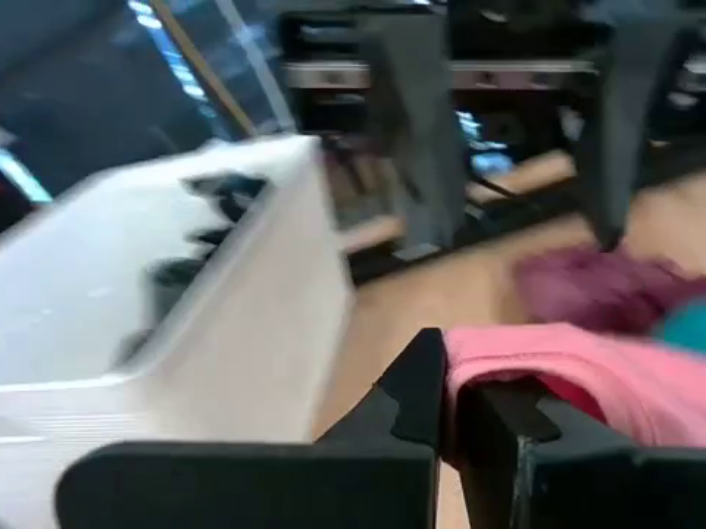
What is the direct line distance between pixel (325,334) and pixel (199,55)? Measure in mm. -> Straight line: 2702 mm.
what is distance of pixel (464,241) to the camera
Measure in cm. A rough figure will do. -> Somewhere near 61 cm.
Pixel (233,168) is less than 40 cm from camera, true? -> No
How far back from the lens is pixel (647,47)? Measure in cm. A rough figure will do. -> Its depth is about 15 cm.
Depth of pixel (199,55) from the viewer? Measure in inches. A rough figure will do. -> Pixel (199,55) sits about 109 in away.
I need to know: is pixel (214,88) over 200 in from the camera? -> No
